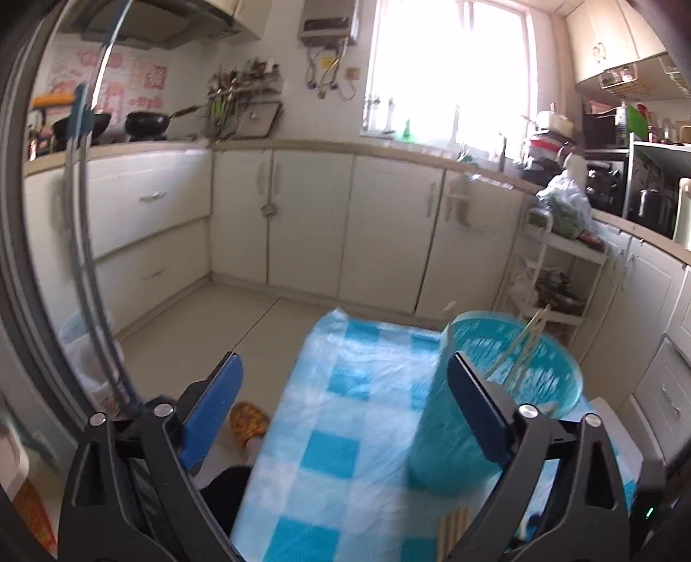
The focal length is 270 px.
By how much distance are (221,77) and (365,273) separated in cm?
162.2

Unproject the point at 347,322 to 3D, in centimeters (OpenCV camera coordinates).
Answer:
(0.7, 7.1, 45.4)

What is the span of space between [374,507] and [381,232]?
1005 millimetres

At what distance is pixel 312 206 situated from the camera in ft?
3.637

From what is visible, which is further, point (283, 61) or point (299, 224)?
point (283, 61)

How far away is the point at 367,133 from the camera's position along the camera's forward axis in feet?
4.694

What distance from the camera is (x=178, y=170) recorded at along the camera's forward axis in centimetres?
89.4

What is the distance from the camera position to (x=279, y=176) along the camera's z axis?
1.080 m

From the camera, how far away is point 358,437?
0.257 m

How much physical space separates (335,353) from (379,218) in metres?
0.791

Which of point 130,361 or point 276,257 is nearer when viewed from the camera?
point 130,361

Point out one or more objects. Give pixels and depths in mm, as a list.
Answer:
- teal basket [450, 439]: 166 mm

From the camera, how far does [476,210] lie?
2.782 feet

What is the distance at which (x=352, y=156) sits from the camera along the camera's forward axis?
3.259 feet

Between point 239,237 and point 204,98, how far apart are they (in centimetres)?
111.5

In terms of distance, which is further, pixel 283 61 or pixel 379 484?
pixel 283 61

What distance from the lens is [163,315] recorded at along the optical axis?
3.462 feet

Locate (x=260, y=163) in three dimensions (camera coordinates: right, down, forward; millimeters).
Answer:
(-374, -527, 1071)
